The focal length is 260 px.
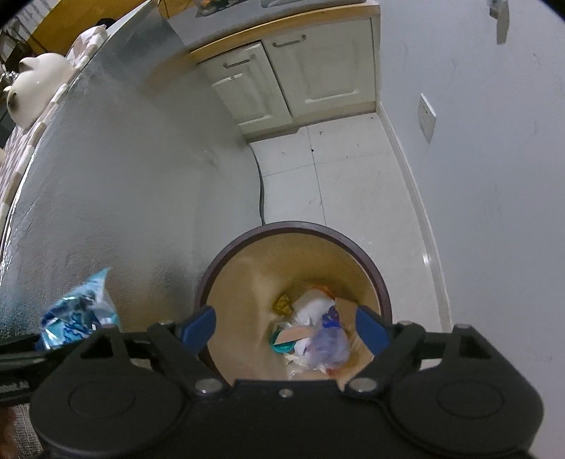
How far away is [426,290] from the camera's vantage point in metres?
0.716

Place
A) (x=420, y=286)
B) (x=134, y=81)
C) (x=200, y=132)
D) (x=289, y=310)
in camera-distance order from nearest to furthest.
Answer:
(x=134, y=81) → (x=289, y=310) → (x=200, y=132) → (x=420, y=286)

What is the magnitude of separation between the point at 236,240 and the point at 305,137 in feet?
2.618

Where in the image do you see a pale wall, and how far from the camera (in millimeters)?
(494, 176), 315 millimeters

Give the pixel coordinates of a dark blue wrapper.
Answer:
[331, 317]

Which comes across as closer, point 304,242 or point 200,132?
point 304,242

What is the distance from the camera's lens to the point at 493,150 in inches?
11.71

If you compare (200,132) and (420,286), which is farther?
(420,286)

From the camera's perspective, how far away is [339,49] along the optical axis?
0.655 metres

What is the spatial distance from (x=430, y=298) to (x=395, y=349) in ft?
2.494

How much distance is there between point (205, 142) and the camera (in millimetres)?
603

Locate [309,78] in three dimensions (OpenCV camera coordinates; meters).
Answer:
(0.073, -0.573, 0.770)

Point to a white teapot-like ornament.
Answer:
(34,84)

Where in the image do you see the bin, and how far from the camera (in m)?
(292,230), 0.323 m

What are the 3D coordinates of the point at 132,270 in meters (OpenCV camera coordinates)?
(-0.225, 0.038, 0.330)

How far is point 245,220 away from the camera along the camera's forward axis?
76.1cm

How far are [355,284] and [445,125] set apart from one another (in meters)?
0.393

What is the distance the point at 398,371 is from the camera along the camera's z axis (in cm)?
6.1

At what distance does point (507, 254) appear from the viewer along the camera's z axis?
0.317m

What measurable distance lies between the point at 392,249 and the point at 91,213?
77.7 centimetres

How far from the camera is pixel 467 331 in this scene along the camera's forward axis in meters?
0.075
